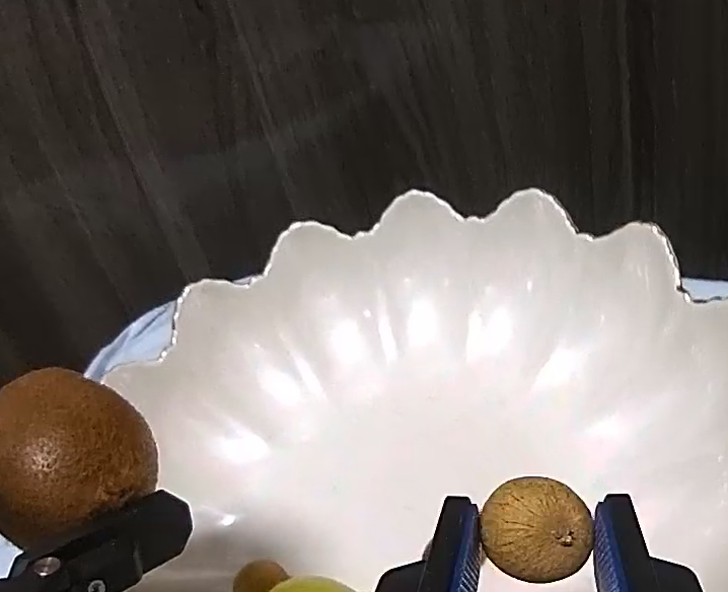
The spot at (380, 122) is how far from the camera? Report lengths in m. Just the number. 0.505
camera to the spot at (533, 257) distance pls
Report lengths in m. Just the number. 0.285
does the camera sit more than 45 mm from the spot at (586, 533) Yes
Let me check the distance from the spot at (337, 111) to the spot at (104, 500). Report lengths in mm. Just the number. 401
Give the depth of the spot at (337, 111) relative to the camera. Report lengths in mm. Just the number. 491
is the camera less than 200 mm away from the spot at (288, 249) No
